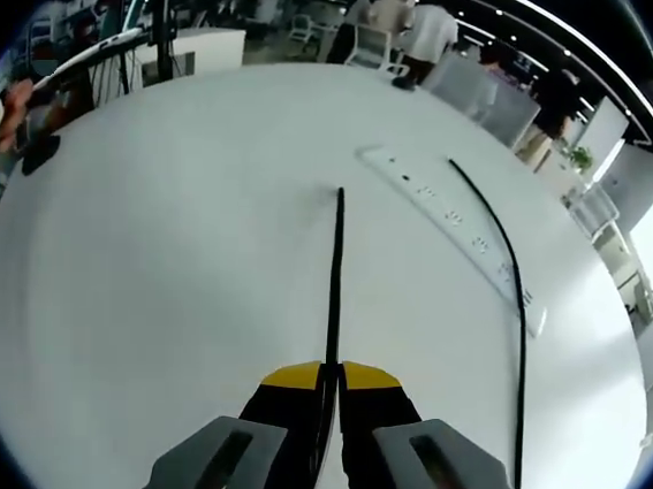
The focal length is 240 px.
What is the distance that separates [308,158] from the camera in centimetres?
25.2

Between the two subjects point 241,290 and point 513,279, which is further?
point 513,279

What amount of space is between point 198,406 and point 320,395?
0.264 feet

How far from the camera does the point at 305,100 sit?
360mm

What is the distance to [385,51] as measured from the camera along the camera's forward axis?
1.728 metres

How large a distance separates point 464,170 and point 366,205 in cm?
23.4

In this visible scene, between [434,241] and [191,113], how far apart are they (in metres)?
0.357

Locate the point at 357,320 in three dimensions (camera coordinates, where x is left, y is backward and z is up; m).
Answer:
(-0.021, -0.154, -0.050)

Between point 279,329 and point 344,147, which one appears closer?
point 279,329

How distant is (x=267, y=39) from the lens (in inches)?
122.35

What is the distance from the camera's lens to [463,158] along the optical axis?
371 millimetres

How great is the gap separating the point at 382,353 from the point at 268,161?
20.4 centimetres

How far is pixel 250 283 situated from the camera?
0.503 feet

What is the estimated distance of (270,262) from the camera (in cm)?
16.6

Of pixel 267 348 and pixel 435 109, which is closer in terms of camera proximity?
pixel 267 348

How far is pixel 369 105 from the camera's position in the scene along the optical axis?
0.412m

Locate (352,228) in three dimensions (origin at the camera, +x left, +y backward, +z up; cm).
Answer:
(-2.2, -20.3, 1.3)

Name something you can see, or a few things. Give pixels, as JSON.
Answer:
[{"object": "long black cable", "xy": [335, 292]}]
